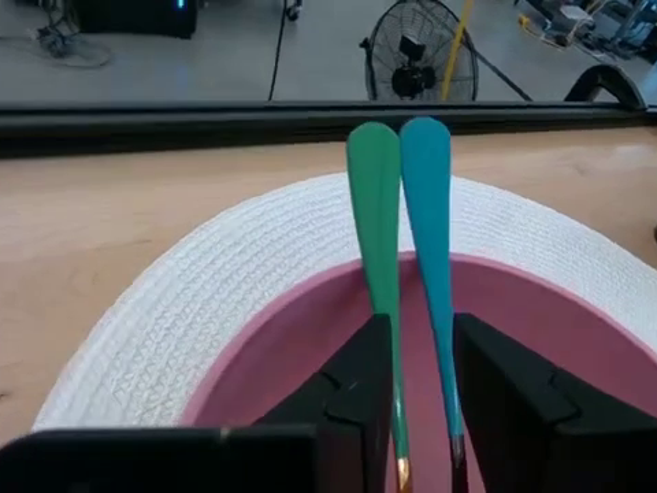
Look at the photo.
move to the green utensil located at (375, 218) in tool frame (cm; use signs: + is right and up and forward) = (-1, 2, 3)
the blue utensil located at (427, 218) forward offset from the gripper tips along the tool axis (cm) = 3
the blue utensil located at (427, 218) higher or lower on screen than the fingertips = higher
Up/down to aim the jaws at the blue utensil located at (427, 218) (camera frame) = up
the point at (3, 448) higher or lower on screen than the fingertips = lower
